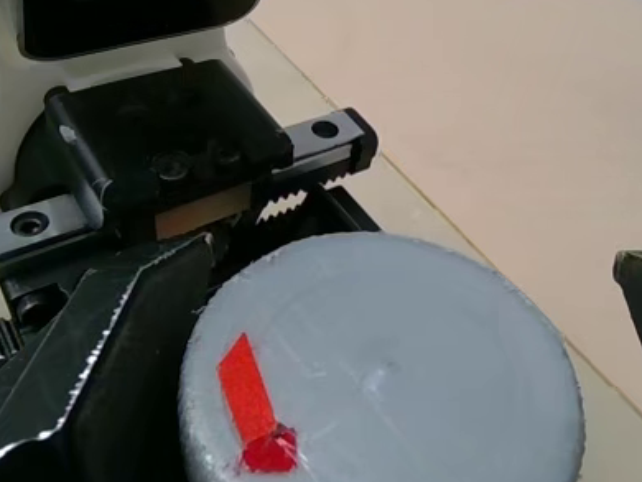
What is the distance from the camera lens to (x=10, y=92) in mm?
121

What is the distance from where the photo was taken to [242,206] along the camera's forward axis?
0.125 m

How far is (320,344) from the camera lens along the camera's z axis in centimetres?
8.1

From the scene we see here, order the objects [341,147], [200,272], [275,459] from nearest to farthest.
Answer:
[275,459] → [200,272] → [341,147]

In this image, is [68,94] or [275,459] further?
[68,94]

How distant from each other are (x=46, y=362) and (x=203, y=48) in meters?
0.083

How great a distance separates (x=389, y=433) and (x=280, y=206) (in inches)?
3.15

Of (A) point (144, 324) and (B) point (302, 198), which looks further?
(B) point (302, 198)

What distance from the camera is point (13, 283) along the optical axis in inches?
4.44

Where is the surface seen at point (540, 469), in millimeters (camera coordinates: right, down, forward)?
(24, 25, 70)

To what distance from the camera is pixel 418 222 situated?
0.335 meters

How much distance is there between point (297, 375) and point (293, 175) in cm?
6.2

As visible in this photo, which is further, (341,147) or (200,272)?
(341,147)

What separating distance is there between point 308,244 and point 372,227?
0.176 feet

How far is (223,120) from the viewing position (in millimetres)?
123

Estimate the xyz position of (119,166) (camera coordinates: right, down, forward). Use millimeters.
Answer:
(-34, -13, 111)

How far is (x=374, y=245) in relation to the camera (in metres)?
0.090

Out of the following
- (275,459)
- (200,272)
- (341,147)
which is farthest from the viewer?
(341,147)

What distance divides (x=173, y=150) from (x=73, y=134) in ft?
0.056

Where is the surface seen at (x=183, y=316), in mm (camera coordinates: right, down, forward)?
(-17, 9, 85)

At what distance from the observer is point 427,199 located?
34.9 cm

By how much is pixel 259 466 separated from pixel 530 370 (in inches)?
1.33

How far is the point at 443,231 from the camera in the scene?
33.3 centimetres
